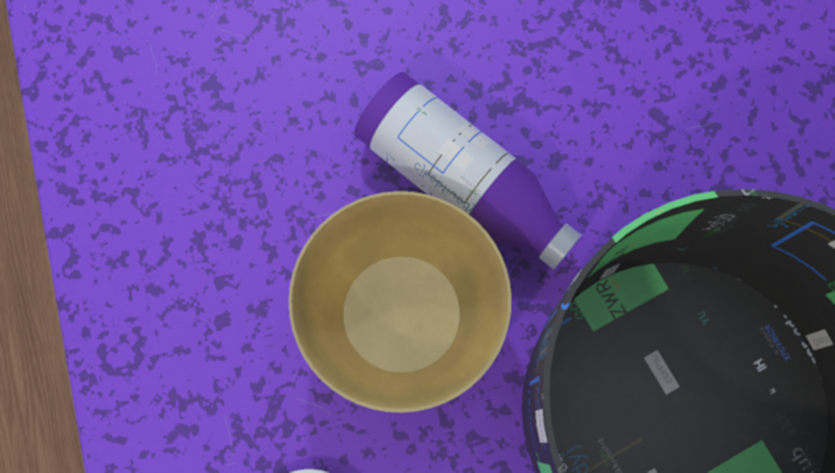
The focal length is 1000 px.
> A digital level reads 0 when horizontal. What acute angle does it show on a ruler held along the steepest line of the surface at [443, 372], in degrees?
50 deg
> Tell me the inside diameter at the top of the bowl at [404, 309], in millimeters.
136 mm
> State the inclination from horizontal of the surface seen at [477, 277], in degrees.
57 deg
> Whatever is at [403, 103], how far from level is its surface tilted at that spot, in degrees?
7 deg
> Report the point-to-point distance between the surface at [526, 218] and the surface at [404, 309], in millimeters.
107 mm
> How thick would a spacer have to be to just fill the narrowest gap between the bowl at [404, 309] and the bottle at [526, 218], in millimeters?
11 mm
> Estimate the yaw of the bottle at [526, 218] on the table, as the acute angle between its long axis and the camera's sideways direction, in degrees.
39 deg
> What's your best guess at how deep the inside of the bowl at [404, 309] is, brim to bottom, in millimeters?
68 mm
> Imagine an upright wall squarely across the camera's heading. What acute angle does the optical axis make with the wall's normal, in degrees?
78 deg
